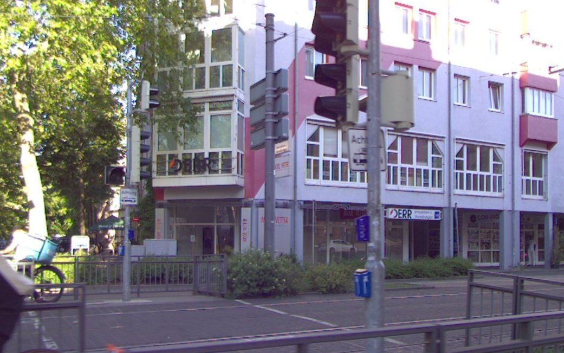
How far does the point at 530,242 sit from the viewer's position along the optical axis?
1337 inches

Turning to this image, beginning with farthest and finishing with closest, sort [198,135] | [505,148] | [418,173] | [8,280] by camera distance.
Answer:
[505,148] > [418,173] > [198,135] > [8,280]

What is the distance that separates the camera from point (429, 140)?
86.9ft

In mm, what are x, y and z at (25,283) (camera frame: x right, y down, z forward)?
(-1401, 560, 2830)

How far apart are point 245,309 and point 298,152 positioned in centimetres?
1357

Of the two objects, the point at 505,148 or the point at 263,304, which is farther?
the point at 505,148

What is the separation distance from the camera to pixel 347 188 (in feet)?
77.7

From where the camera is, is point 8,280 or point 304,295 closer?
point 8,280

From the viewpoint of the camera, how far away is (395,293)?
12500 millimetres

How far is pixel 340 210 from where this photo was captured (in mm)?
26576

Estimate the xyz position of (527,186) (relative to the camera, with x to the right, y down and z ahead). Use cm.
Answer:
(1374, 58, 3035)

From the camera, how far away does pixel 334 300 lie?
10.8 m

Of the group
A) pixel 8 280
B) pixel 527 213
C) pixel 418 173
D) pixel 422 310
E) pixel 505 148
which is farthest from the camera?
pixel 527 213

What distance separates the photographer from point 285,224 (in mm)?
21767

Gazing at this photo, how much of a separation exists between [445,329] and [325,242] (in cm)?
1883

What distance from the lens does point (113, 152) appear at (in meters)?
36.4

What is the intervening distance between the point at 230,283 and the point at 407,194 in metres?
15.5

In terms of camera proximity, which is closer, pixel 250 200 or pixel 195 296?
pixel 195 296

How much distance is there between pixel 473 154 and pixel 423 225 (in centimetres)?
697

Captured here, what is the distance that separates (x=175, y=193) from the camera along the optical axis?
22.1 meters

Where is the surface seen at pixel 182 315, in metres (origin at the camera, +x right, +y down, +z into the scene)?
(-1.66, 2.24, 8.71)

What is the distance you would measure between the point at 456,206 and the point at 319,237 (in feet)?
27.5

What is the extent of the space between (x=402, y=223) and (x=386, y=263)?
761cm
